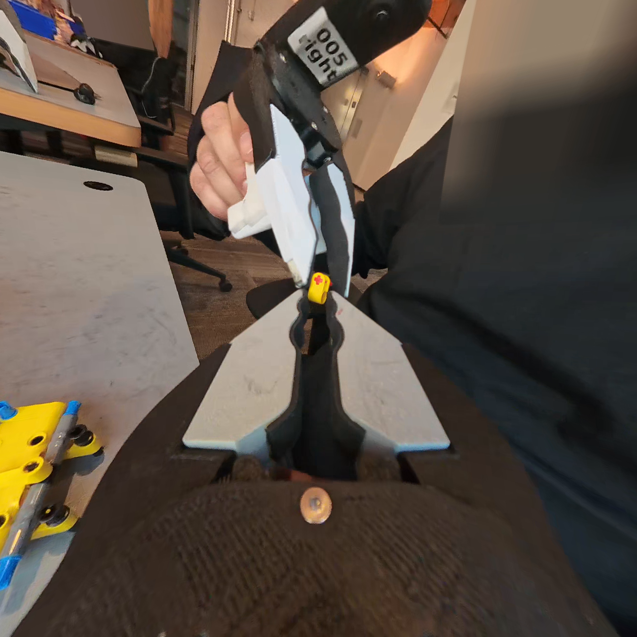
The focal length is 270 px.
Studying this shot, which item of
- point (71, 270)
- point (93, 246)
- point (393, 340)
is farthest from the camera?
point (93, 246)

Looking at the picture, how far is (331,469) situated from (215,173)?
247 millimetres

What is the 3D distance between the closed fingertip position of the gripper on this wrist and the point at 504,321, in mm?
134

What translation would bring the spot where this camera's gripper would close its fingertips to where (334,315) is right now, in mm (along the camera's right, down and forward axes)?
(7, 14, -42)

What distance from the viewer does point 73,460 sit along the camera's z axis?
0.139 meters

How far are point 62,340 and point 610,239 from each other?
36.3cm

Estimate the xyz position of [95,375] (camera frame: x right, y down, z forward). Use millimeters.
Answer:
(-149, 38, 178)

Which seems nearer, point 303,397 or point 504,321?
point 504,321

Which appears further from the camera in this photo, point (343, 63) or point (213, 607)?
point (343, 63)

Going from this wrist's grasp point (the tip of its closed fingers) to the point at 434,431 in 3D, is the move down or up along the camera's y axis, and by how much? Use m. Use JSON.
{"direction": "down", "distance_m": 0.043}

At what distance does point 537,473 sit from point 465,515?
16.3 centimetres

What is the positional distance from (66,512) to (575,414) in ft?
0.855

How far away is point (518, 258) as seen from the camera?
0.616 feet

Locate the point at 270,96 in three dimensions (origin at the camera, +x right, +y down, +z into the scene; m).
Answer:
(-0.026, -0.123, 0.147)

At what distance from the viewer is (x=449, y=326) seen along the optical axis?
0.211 meters

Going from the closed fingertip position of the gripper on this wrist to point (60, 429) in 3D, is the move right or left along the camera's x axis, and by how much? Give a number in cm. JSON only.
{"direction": "left", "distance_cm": 12.5}

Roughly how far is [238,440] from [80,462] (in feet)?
0.450

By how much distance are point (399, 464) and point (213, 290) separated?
4.922 ft

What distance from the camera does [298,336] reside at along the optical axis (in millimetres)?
108

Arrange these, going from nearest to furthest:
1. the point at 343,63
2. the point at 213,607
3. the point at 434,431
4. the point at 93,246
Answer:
the point at 213,607, the point at 434,431, the point at 343,63, the point at 93,246

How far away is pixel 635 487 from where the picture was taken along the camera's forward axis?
14.0cm

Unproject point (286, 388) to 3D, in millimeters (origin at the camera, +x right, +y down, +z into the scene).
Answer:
(-9, 20, 78)

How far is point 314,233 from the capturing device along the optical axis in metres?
0.138

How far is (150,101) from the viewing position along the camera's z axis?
2.168 meters

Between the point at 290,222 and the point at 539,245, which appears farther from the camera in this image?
the point at 539,245

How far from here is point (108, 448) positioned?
149mm

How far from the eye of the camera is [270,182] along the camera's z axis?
0.135 meters
